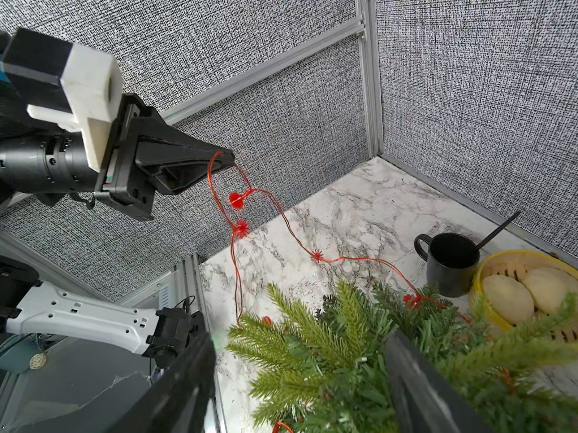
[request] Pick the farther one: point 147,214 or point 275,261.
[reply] Point 275,261 lies farther out.
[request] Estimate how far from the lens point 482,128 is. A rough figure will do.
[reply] Looks like 521mm.
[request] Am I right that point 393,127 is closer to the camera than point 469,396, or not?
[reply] no
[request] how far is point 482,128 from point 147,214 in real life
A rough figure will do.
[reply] Close to 665mm.
